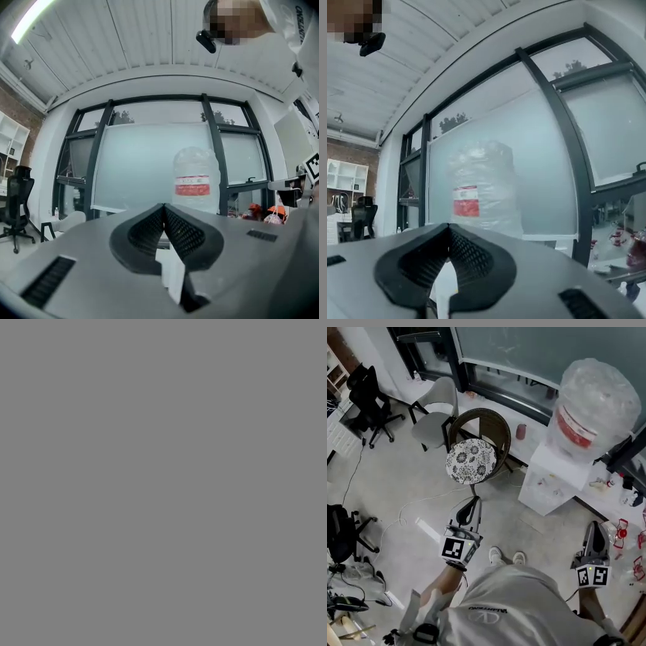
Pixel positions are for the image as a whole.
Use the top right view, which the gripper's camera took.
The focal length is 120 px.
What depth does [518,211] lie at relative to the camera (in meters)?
0.403

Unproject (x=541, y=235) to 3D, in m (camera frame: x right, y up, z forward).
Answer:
(0.430, -0.531, 0.752)

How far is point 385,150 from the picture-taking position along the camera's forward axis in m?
2.059

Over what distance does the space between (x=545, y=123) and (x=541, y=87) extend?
0.986 ft

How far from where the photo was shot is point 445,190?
1.276 m

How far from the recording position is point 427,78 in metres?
1.327

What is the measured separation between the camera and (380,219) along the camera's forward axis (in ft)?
4.807

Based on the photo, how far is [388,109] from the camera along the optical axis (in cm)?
169.7

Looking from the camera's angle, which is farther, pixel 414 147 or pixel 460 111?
pixel 414 147

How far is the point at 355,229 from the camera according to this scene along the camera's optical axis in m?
0.807

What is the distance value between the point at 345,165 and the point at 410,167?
1.691 meters

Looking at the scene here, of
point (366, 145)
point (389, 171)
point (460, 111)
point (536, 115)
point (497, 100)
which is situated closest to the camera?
point (536, 115)

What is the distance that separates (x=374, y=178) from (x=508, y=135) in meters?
3.261

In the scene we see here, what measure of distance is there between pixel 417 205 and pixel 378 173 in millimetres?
1820

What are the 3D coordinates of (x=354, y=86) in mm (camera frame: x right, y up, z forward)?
(-2006, 1289, 927)

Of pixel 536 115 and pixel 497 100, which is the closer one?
pixel 536 115

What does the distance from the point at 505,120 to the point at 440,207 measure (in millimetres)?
1206

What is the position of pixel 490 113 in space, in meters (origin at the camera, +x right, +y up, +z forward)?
(0.054, 0.483, 1.209)

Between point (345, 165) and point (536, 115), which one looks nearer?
point (536, 115)

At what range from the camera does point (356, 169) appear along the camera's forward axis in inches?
62.06

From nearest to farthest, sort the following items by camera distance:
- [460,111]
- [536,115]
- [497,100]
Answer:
[536,115]
[497,100]
[460,111]

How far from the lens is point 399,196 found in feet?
5.680

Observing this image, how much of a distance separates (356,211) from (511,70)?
2786 mm
